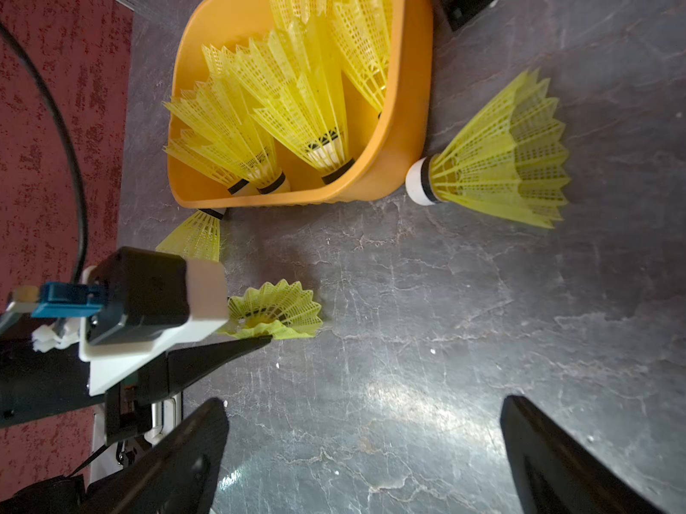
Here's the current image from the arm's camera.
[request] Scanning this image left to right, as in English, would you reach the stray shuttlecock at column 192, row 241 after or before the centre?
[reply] before
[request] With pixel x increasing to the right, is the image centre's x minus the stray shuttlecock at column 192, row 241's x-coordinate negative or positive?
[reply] positive
